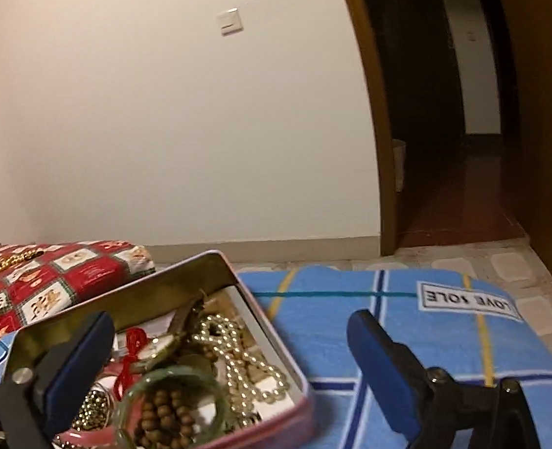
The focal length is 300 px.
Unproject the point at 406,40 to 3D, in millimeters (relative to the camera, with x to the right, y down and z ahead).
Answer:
(1178, -1528, 2025)

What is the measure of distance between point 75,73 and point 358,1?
1.31 meters

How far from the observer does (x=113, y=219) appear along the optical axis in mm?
1487

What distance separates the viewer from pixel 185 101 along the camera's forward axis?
1.11m

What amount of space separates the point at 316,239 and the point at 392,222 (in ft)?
1.14

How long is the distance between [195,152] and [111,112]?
47.1 centimetres

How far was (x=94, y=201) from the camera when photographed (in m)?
1.46

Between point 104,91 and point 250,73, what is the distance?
70.9cm

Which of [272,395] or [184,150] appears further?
[184,150]

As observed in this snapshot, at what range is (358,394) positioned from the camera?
149 millimetres

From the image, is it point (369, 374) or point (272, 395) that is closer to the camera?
point (369, 374)

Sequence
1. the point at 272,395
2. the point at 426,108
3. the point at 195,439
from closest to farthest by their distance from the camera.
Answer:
1. the point at 195,439
2. the point at 272,395
3. the point at 426,108

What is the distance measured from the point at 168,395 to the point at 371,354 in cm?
12.0

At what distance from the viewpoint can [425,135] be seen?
238.2 cm

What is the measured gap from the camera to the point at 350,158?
111.7 cm

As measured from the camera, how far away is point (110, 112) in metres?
1.18

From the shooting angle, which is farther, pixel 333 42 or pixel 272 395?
pixel 333 42

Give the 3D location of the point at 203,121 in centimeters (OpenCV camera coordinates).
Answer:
(-28.4, -42.3, 114.4)

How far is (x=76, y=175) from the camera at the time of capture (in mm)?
1393

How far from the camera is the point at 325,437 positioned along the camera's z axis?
5.16 inches

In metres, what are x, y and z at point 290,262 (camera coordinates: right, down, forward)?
(0.069, 0.175, 1.397)

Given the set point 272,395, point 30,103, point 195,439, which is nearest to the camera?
point 195,439

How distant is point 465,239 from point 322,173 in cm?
80.2
